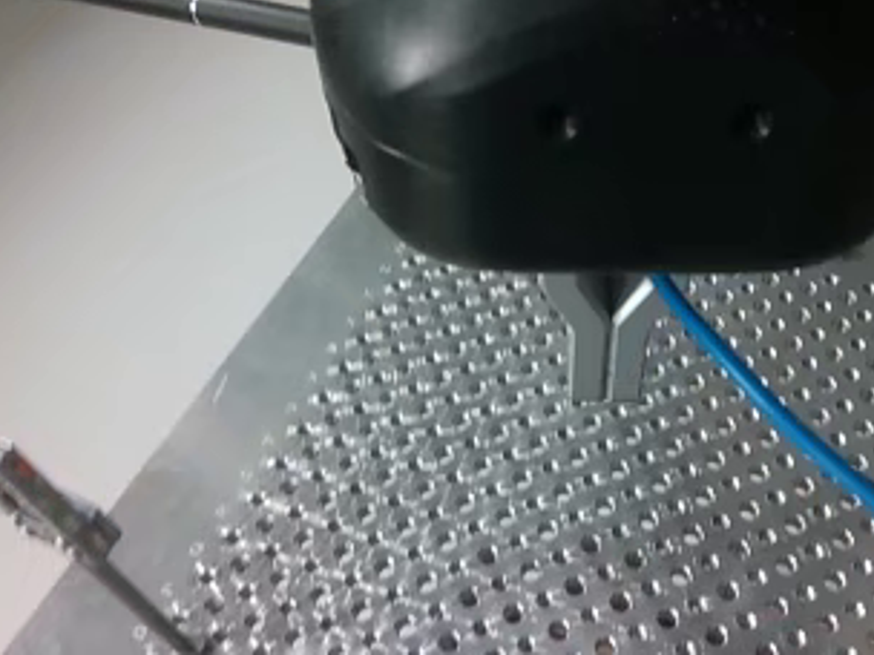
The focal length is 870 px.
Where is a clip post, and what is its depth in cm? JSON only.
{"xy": [21, 489], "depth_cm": 23.3}
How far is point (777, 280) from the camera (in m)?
0.471
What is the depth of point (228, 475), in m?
0.409
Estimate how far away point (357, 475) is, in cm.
40.6
